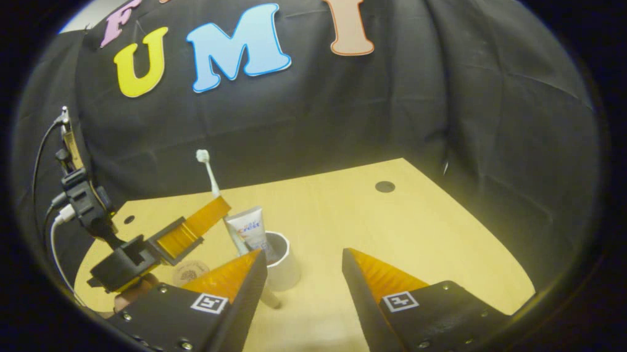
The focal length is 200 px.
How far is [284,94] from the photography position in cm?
53.8

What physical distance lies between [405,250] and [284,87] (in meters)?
0.544

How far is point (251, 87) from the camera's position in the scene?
20.60 inches

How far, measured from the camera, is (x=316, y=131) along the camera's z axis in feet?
1.993

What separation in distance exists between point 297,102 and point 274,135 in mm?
132

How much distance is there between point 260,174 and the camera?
65.5 centimetres

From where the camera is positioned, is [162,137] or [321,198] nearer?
[321,198]

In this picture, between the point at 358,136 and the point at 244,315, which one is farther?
the point at 358,136

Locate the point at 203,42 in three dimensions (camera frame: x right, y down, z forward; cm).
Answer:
(-33.0, -47.8, 43.3)

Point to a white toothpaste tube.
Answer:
(249,228)

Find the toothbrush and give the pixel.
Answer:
[208, 172]

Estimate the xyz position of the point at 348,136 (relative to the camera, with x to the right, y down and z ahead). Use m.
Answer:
(0.113, -0.142, 0.627)

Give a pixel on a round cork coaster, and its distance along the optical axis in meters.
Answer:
(189, 272), 0.281 meters

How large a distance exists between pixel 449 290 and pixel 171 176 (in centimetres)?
82.4

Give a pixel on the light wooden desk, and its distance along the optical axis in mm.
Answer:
(416, 246), 305 mm

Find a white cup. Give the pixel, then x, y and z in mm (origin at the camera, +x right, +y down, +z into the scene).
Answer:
[284, 264], at (-34, 126, 231)

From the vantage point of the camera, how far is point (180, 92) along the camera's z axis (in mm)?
503

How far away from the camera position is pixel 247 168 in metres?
0.641

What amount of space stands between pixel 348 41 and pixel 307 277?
2.177ft

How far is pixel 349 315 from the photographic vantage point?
0.691ft

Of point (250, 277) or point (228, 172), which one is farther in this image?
point (228, 172)

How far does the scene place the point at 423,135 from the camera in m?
0.644
